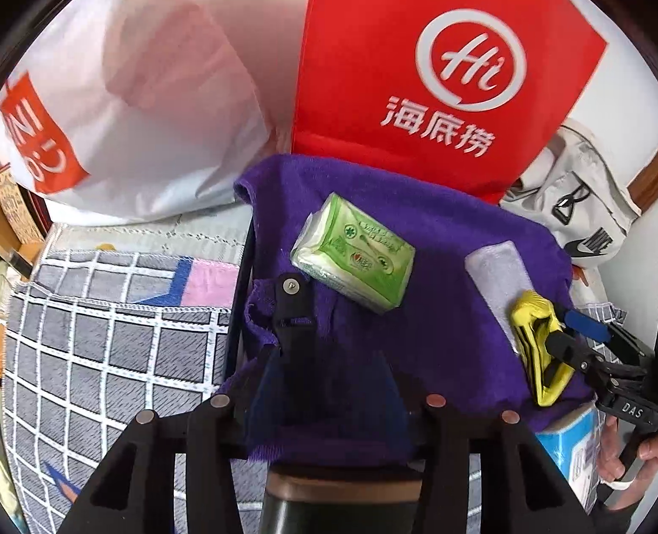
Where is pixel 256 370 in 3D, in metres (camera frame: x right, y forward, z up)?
(-0.028, 0.090, -0.039)

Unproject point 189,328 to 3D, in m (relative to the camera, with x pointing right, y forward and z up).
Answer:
(-0.093, 0.152, -0.040)

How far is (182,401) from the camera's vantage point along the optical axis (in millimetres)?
129

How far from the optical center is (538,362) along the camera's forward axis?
162mm

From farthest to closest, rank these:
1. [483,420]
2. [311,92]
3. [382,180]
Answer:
1. [382,180]
2. [311,92]
3. [483,420]

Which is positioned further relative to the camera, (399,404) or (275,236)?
(275,236)

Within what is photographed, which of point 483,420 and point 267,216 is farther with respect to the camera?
point 267,216

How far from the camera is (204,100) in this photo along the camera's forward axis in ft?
0.40

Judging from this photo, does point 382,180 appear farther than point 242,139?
Yes

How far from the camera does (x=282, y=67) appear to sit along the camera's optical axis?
6.42 inches

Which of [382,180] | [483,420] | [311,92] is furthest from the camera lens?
[382,180]

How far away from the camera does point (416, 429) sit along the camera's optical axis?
62mm

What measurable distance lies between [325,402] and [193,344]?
0.09 metres

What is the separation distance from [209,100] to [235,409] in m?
0.16

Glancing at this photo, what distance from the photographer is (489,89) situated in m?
0.13

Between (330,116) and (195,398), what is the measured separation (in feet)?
0.72

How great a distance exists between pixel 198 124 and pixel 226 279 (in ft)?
0.36

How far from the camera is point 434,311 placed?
190mm

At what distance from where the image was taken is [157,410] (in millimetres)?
121

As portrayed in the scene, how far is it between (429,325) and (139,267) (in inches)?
8.93

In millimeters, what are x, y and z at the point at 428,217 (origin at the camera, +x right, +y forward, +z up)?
(92, 225, 47)

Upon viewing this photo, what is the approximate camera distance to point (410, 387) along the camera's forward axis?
8.0 centimetres

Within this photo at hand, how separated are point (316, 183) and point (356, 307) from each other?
10.0 centimetres
